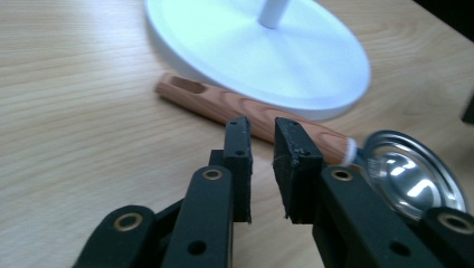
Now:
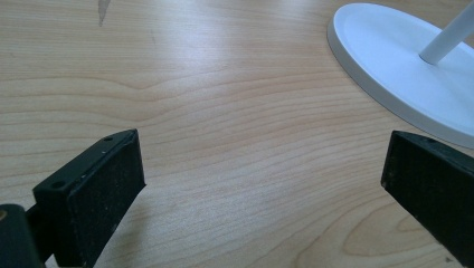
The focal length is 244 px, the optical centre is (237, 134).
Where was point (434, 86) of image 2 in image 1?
[264, 53]
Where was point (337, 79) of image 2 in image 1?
[135, 57]
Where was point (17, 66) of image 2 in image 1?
out of view
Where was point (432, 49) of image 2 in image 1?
[266, 11]
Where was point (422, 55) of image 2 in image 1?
[259, 19]
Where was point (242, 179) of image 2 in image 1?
out of view
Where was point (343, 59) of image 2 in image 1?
[151, 31]
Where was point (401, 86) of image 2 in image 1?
[218, 57]
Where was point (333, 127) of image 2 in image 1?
[99, 122]
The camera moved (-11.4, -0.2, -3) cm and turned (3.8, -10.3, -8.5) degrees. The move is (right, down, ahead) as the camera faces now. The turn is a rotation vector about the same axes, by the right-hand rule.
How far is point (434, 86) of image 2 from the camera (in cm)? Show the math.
Same point in image 1: (264, 53)
Lens distortion: small
With the camera's turn undone = (264, 53) rotated by (-3.8, 10.3, 8.5) degrees = (320, 76)
Parallax in x = 320 - 434 = -114 px
Pixels from centre = 320 - 237 = 83 px
Depth = (focal length * move right - pixels from centre * move ahead) / parallax = (244 * (-11.4) - 83 * (-3)) / (-114) = (-2781.6 - (-249)) / (-114) = -2532.6 / (-114) = 22.2 cm
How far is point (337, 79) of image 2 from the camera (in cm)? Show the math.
Same point in image 1: (135, 57)
Lens distortion: small
With the camera's turn undone = (135, 57) rotated by (-3.8, 10.3, 8.5) degrees = (195, 68)
Parallax in x = 195 - 337 = -142 px
Pixels from centre = 195 - 237 = -42 px
Depth = (focal length * move right - pixels from centre * move ahead) / parallax = (244 * (-11.4) - (-42) * (-3)) / (-142) = (-2781.6 - 126) / (-142) = -2907.6 / (-142) = 20.5 cm
